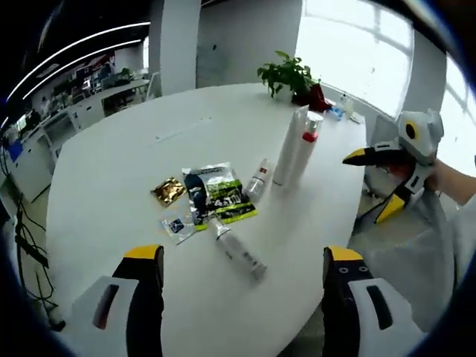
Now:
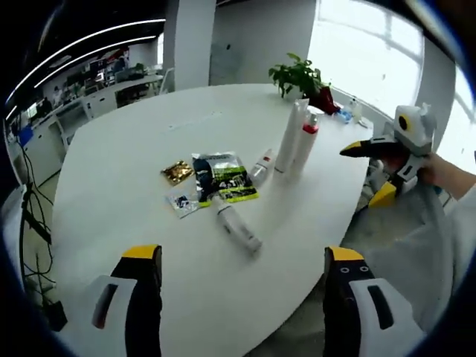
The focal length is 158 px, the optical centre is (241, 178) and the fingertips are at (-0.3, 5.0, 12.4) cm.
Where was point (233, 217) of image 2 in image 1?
[234, 242]
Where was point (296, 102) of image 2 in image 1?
[296, 110]
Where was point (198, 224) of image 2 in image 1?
[197, 251]
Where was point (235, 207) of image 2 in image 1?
[234, 229]
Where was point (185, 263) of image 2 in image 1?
[187, 293]
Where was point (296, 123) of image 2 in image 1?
[296, 132]
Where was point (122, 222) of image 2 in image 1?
[116, 250]
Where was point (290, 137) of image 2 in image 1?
[289, 147]
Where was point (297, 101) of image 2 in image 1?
[297, 109]
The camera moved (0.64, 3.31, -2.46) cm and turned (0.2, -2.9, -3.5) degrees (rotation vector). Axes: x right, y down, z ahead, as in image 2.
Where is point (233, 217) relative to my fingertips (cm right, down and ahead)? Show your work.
Match in image 1: (234, 242)
Lens distortion: too large to triangulate
Depth by eye ≈ 24.1 cm
Right of the camera ≈ -1.3 cm
Down from the camera ≈ 6.1 cm
From the fingertips = (right, down, depth) − fingertips = (-1.3, 6.1, 24.1) − (-0.3, 5.0, 12.4) = (-1.0, 1.1, 11.7) cm
Is that point where the fingertips would close? no
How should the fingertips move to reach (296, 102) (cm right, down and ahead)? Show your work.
Match in image 1: (296, 110)
Lens distortion: too large to triangulate
Depth by eye ≈ 22.4 cm
Right of the camera ≈ 8.9 cm
Down from the camera ≈ -12.4 cm
From the fingertips = (right, down, depth) − fingertips = (8.9, -12.4, 22.4) − (-0.3, 5.0, 12.4) = (9.2, -17.4, 10.0) cm
Is that point where the fingertips would close? no
